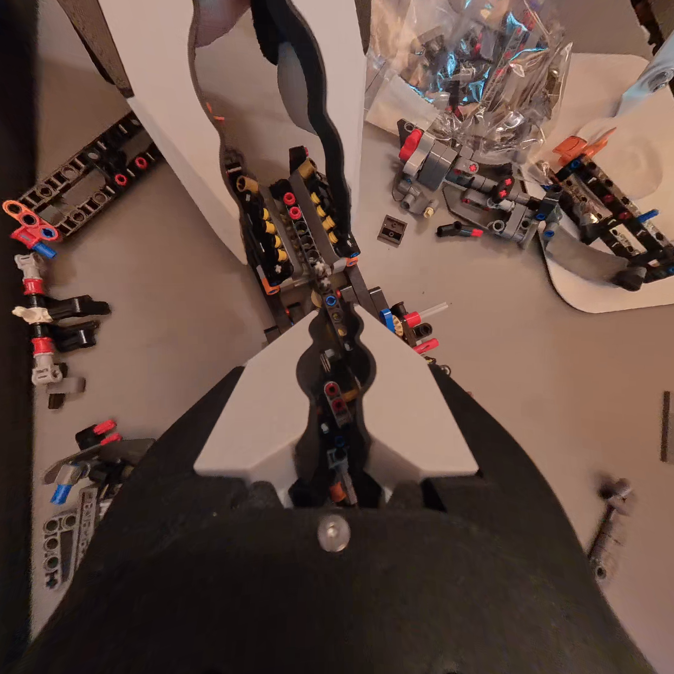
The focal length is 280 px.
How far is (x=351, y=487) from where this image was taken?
0.446ft

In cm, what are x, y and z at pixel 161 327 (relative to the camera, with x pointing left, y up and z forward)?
(10.2, 0.6, 16.5)

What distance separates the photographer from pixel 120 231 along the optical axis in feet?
0.565

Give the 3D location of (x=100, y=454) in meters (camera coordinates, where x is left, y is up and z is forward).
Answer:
(0.116, -0.058, 0.139)

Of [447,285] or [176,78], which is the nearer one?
[176,78]

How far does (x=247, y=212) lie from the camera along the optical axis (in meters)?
0.148

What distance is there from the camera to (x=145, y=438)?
0.149 metres

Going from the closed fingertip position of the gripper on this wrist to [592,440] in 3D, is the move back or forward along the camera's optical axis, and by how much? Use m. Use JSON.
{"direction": "forward", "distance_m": 0.033}

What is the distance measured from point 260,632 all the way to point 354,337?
9.7cm

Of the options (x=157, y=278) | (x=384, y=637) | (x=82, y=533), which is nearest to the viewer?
(x=384, y=637)

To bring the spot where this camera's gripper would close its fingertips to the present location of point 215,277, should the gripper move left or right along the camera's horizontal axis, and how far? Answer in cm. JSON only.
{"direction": "left", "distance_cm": 7.6}

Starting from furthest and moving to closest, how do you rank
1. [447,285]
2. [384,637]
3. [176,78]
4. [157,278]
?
[447,285] > [157,278] > [176,78] > [384,637]

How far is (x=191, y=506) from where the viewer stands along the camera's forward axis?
0.056 m

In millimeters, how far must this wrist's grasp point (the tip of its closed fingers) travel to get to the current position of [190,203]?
121

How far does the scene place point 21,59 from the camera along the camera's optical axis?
0.175 meters

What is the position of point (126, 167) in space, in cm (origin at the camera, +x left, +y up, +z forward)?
(12.6, 10.2, 17.0)

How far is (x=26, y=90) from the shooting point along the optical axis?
0.571 feet

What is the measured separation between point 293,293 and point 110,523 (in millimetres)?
126

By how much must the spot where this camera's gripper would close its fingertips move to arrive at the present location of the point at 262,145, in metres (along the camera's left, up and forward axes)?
(0.052, 0.118, 0.043)

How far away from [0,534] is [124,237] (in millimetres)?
158

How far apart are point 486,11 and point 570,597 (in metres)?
0.261

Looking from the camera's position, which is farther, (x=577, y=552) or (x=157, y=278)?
(x=157, y=278)

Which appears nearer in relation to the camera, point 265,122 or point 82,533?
point 82,533

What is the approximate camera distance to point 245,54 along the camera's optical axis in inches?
8.15

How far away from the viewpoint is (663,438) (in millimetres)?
191

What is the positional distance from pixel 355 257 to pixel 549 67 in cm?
19.2

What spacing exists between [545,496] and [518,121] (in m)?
0.237
